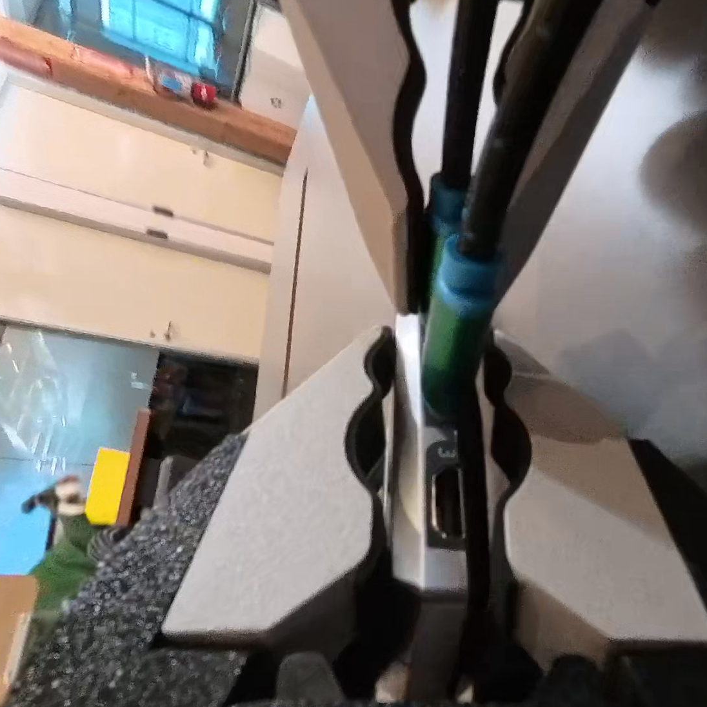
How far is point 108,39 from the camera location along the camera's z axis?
5.33 metres

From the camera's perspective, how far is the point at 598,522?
0.07 meters

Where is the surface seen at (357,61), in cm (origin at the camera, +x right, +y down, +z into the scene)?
(0.2, -5.2, 9.8)

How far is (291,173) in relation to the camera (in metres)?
0.75

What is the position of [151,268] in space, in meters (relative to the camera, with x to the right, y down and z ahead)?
(-1.529, -0.643, 4.503)

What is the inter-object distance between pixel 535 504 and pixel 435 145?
237 mm

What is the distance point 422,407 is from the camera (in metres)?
0.10

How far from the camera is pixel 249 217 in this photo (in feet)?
16.53

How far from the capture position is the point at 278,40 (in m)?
4.29

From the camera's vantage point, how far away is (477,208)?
0.242ft

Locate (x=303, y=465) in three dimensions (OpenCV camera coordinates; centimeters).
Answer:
(-0.7, 1.9, 8.9)

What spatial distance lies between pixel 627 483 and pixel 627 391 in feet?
0.14

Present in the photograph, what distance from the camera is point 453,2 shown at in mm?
286

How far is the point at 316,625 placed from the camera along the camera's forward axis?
6.6 centimetres

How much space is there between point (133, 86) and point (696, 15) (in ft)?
12.68
